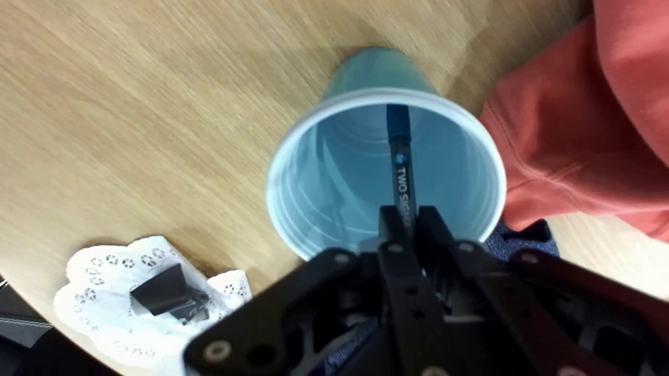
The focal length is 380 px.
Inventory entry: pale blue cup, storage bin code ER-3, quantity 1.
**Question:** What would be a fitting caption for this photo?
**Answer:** A black robotic gripper reaches toward a pen inside a pale blue cup.

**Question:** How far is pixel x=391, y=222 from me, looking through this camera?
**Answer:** About 150 millimetres.

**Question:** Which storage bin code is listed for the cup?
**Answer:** Bin code ER-3

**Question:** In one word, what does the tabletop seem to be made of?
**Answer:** Wood

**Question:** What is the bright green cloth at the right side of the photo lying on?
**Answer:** The cloth at the right is red, not green, and it lies on the tabletop.

